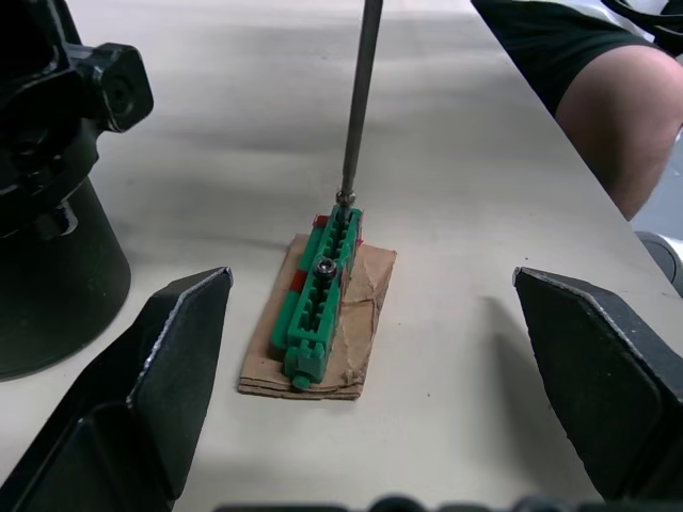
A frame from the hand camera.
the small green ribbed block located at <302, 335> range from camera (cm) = 8.5
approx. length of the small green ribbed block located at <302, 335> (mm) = 43
